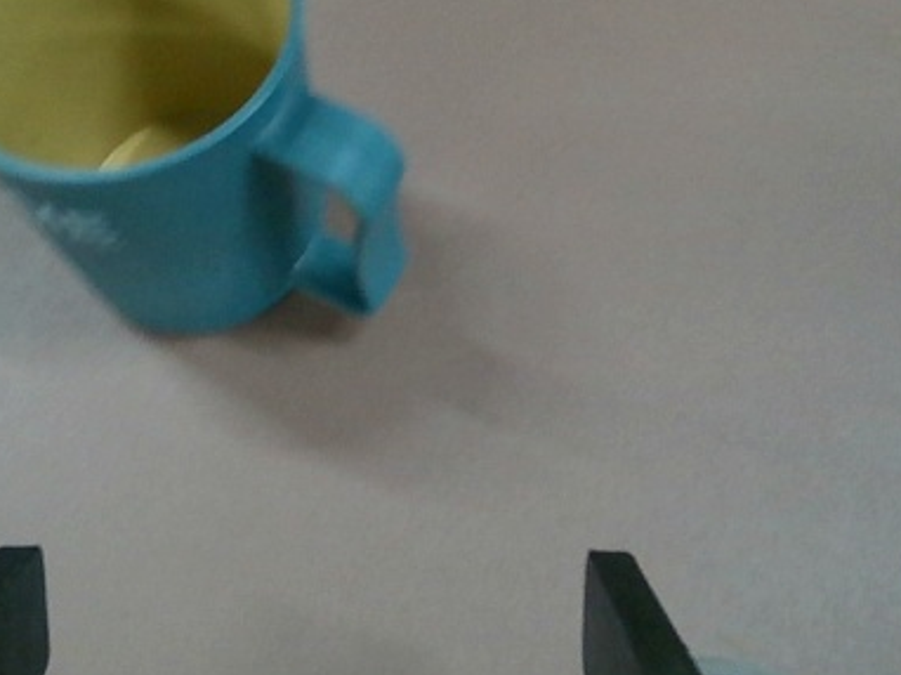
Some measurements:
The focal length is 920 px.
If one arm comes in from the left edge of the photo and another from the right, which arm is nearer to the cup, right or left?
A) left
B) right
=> A) left
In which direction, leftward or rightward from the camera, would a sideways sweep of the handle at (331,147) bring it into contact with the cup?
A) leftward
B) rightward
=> A) leftward
